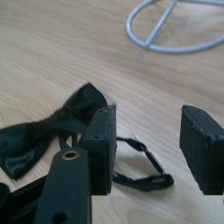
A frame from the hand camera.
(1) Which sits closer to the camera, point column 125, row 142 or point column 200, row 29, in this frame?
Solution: point column 125, row 142
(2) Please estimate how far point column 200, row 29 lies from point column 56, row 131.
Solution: 0.191 m
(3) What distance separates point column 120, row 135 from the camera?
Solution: 0.166 m
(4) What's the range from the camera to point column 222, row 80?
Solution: 0.172 m
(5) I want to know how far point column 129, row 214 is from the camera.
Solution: 0.129 m
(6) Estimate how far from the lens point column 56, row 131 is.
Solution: 0.168 m
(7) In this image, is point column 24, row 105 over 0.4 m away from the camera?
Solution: no
